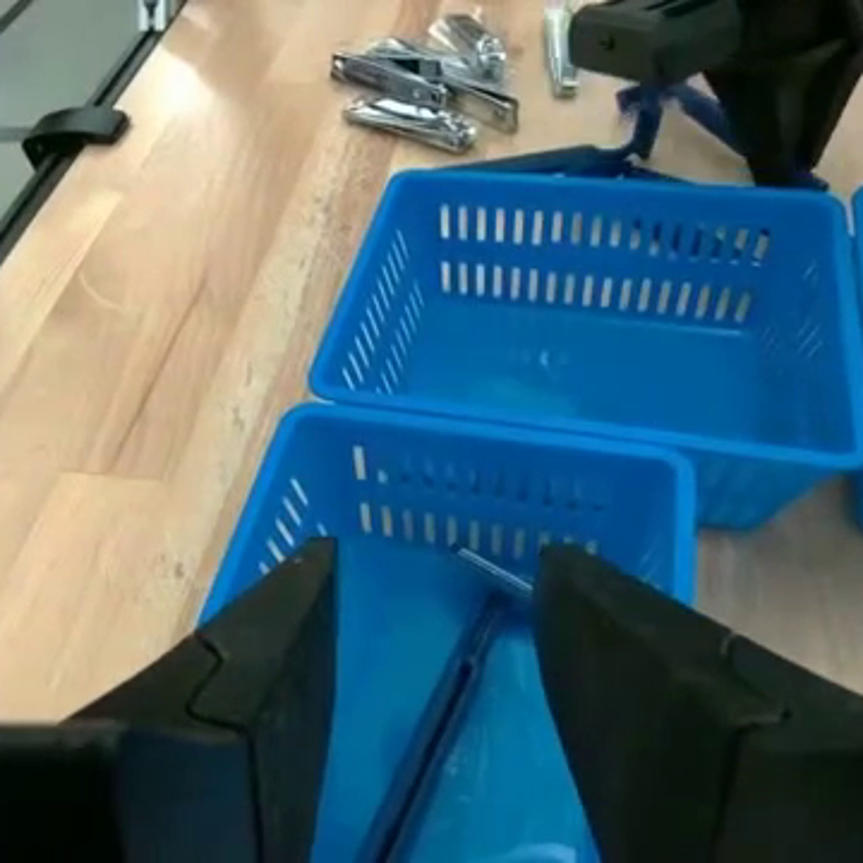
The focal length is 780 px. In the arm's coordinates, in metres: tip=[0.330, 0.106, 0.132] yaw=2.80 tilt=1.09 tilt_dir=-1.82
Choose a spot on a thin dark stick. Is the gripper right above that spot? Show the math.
Thin dark stick: at (425, 722)
Going straight down, the gripper lands at: (478, 807)
Gap right in the picture ~ -0.012 m
Gap up in the picture ~ 0.022 m
Picture right, in the arm's axes = (cos(yaw), sin(yaw)) = (cos(2.80), sin(2.80)) = (-0.942, 0.335)
Picture up, in the arm's axes = (-sin(yaw), cos(yaw)) = (-0.335, -0.942)
Move = gap right * picture right + gap up * picture up = -0.012 * (-0.942, 0.335) + 0.022 * (-0.335, -0.942) = (0.004, -0.025) m
Target = tip + move = (0.330, 0.106) + (0.004, -0.025) = (0.334, 0.081) m
Length of the move = sqrt(0.004**2 + (-0.025)**2) = 0.025 m
Lined up (within 0.02 m)? 0.025 >= 0.02, so no
